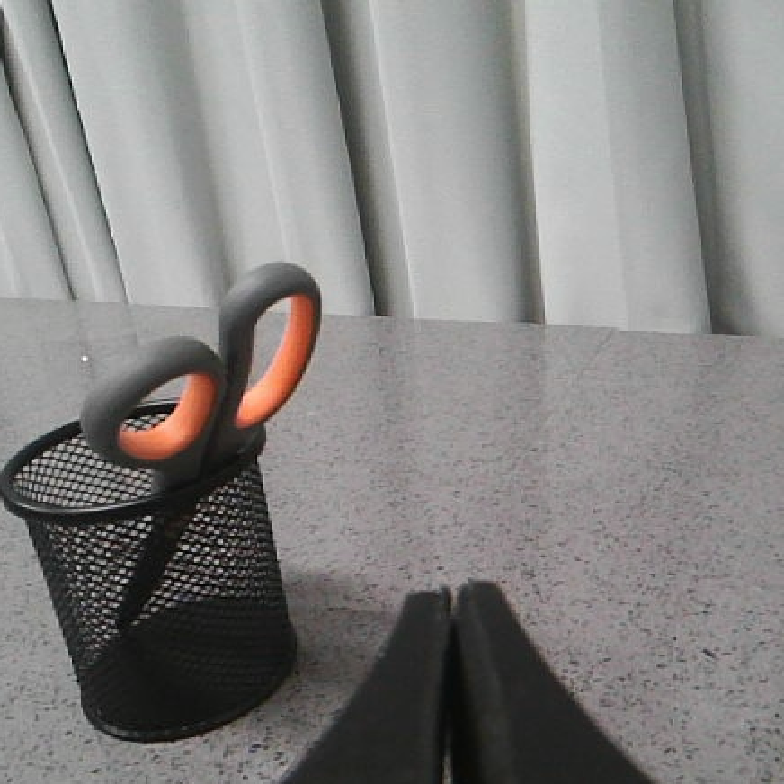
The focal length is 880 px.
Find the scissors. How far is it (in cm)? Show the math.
Location: (214, 423)
Endpoints: (113, 461), (320, 312)
Apparent size = √((320 − 113)² + (461 − 312)²) = 255 px
Physical size ≈ 7.1 cm
Depth = focal length × physical size / apparent size = 880 × 7.1 / 255 = 24.5 cm
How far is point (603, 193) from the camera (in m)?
0.651
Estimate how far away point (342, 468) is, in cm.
50.3
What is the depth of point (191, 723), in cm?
32.1
